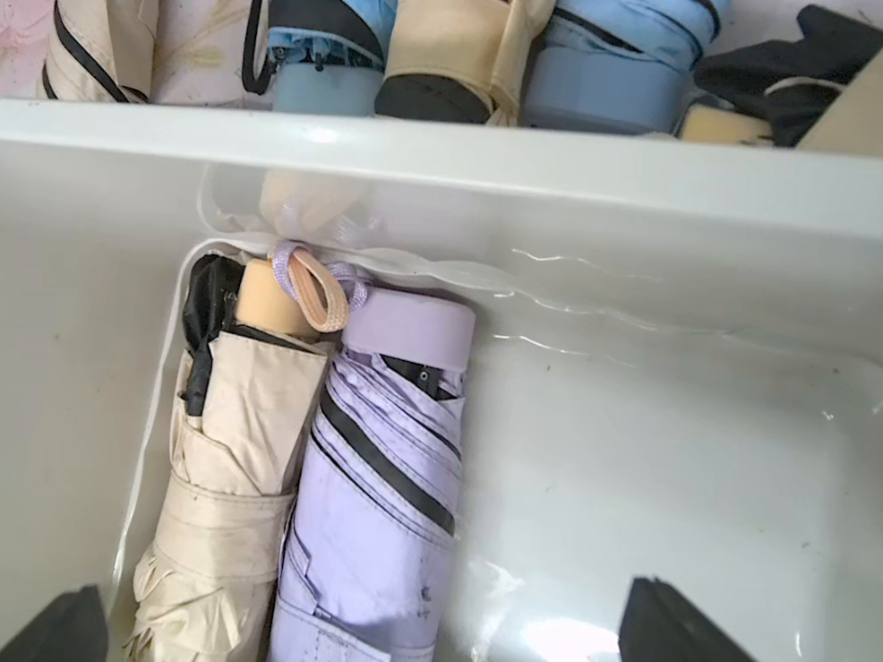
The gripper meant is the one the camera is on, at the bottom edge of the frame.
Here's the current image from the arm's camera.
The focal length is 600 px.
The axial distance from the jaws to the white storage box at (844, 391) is 0.10 metres.
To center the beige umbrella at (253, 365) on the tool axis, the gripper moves 0.04 metres left and 0.04 metres down.
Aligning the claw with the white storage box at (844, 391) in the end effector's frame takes 0.16 metres right and 0.03 metres down.
